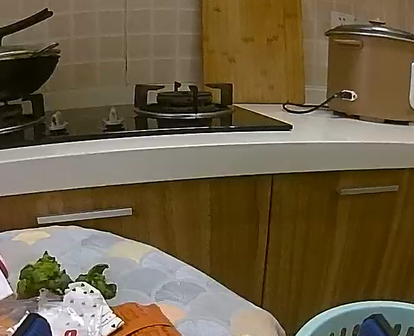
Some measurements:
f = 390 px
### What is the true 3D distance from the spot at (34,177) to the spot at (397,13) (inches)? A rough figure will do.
52 in

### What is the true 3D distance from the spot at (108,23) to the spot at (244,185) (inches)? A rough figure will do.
27 in

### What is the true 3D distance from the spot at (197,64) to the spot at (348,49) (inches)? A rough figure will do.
17 in

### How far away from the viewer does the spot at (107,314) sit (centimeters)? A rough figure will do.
31 cm or so.

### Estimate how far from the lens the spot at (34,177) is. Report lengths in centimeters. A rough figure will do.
Its depth is about 50 cm.

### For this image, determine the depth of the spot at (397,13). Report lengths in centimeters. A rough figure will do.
It's roughly 122 cm from the lens.

